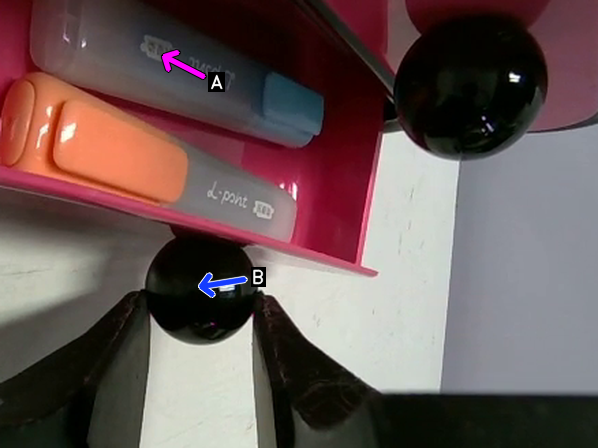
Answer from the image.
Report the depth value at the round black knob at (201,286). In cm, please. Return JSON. {"estimate_cm": 13.4}
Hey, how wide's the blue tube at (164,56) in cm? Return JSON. {"estimate_cm": 2.2}
